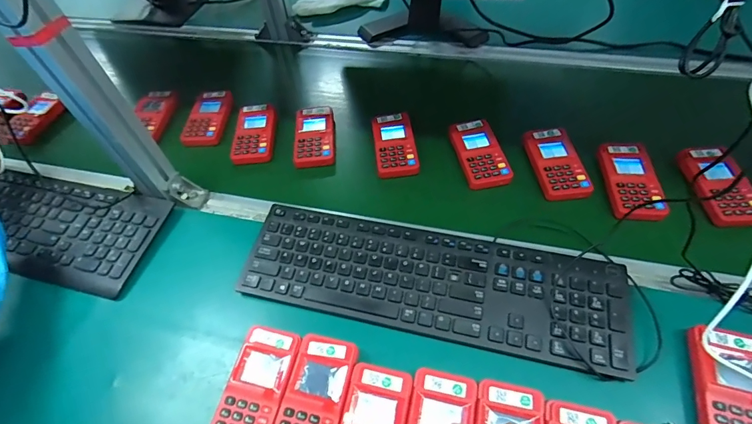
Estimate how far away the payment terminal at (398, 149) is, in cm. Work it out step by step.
Endpoints: (392, 113), (400, 177)
Real size: about 10.0 cm
Apparent size = sqrt((400 - 392)^2 + (177 - 113)^2) = 64 px
Focal length: about 390 px
Distance from the camera = focal length * real size / apparent size = 390 * 10.0 / 64 = 60.9 cm
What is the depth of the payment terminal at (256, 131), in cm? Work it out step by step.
Endpoints: (258, 104), (250, 164)
Real size: about 10.0 cm
Apparent size = sqrt((258 - 250)^2 + (164 - 104)^2) = 61 px
Distance from the camera = focal length * real size / apparent size = 390 * 10.0 / 61 = 63.9 cm
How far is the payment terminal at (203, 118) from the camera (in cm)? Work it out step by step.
Endpoints: (218, 90), (195, 147)
Real size: about 10.4 cm
Apparent size = sqrt((218 - 195)^2 + (147 - 90)^2) = 61 px
Distance from the camera = focal length * real size / apparent size = 390 * 10.4 / 61 = 66.5 cm
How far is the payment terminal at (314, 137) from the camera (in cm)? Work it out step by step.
Endpoints: (314, 107), (314, 167)
Real size: about 9.8 cm
Apparent size = 167 - 107 = 60 px
Distance from the camera = focal length * real size / apparent size = 390 * 9.8 / 60 = 63.7 cm
